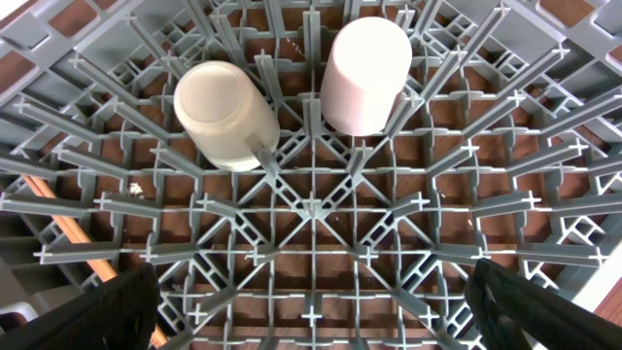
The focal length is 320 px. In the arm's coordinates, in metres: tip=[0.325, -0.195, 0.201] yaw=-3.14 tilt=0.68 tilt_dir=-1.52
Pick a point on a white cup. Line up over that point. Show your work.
White cup: pixel (224, 111)
Going straight down, the gripper lands at: (317, 265)
Gap right in the picture ≈ -0.063 m
Gap up in the picture ≈ 0.105 m
Picture right, in the arm's axes = (cos(yaw), sin(yaw)) = (cos(-3.14), sin(-3.14)) = (-1.000, -0.002)
Picture up, in the arm's axes = (-sin(yaw), cos(yaw)) = (0.002, -1.000)
Move = gap right · picture right + gap up · picture up = -0.063 · (-1.000, -0.002) + 0.105 · (0.002, -1.000) = (0.063, -0.105) m
New position = tip + move = (0.325, -0.195) + (0.063, -0.105) = (0.388, -0.300) m
Distance to move = √(0.063² + (-0.105)²) = 0.122 m
Already lined up (within 0.02 m)? 0.122 ≥ 0.02, so no
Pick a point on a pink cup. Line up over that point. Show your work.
Pink cup: pixel (365, 74)
Going straight down, the gripper lands at: (317, 265)
Gap right in the picture ≈ 0.036 m
Gap up in the picture ≈ 0.131 m
Picture right, in the arm's axes = (cos(yaw), sin(yaw)) = (cos(-3.14), sin(-3.14)) = (-1.000, -0.002)
Picture up, in the arm's axes = (-sin(yaw), cos(yaw)) = (0.002, -1.000)
Move = gap right · picture right + gap up · picture up = 0.036 · (-1.000, -0.002) + 0.131 · (0.002, -1.000) = (-0.036, -0.131) m
New position = tip + move = (0.325, -0.195) + (-0.036, -0.131) = (0.289, -0.326) m
Distance to move = √((-0.036)² + (-0.131)²) = 0.136 m
Already lined up (within 0.02 m)? 0.136 ≥ 0.02, so no
